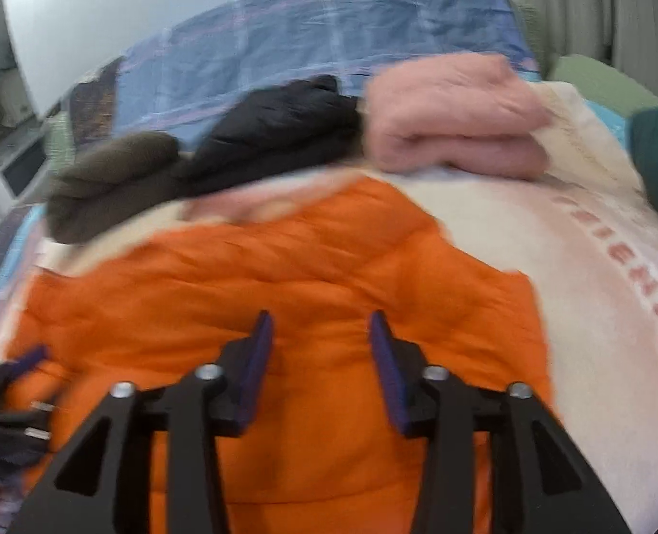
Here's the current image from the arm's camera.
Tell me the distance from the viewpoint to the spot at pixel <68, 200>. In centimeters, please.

It's 30.3 centimeters away.

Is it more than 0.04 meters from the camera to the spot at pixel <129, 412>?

Yep.

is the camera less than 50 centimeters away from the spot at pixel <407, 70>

Yep.

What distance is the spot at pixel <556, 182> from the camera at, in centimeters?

About 28.1 centimeters.

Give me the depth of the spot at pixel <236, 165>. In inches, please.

About 13.3 inches.

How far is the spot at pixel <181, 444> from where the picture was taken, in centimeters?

Estimated at 5.2 centimeters.

